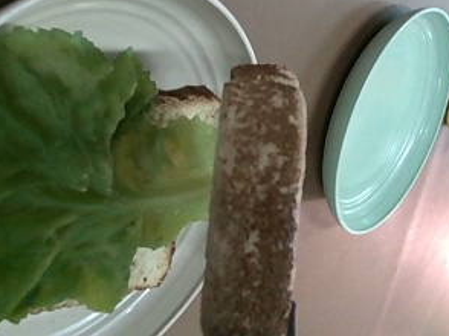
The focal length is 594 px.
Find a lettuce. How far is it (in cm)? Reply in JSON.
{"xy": [28, 182], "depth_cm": 20.2}
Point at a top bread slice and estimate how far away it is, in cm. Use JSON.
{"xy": [252, 205], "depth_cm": 12.4}
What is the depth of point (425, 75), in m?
0.54
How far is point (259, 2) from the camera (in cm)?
33.0
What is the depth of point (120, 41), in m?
0.25
